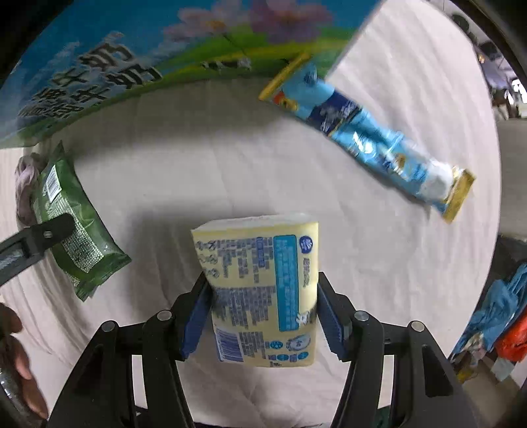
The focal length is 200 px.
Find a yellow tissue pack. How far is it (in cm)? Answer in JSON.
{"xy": [263, 289], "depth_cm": 9.1}
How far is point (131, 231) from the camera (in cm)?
20.3
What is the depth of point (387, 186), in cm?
19.1
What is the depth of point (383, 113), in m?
0.17
